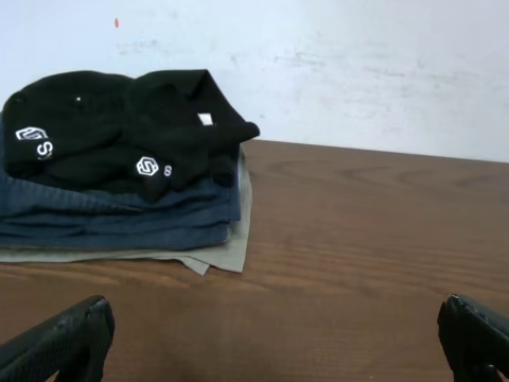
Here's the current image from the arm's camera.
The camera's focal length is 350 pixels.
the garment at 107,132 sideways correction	Left 15.2 cm.
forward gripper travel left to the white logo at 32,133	21.2 cm.
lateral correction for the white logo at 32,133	Left.
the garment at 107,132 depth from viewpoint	30.5 cm.
